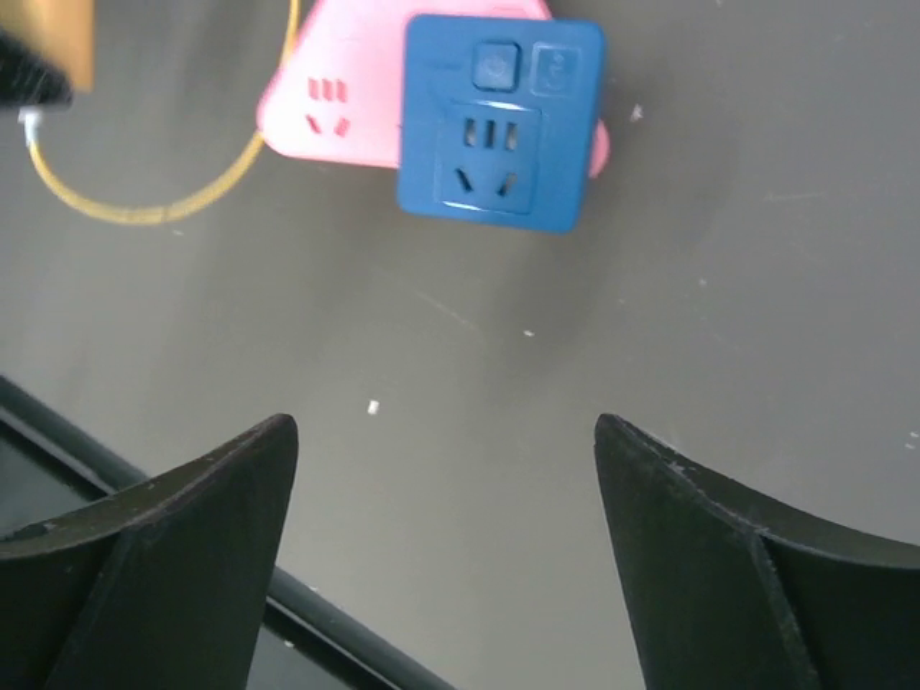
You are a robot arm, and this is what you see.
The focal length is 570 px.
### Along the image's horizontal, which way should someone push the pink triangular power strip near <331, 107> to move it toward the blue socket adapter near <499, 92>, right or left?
Right.

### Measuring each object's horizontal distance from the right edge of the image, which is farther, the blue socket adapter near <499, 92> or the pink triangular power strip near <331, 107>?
The pink triangular power strip.

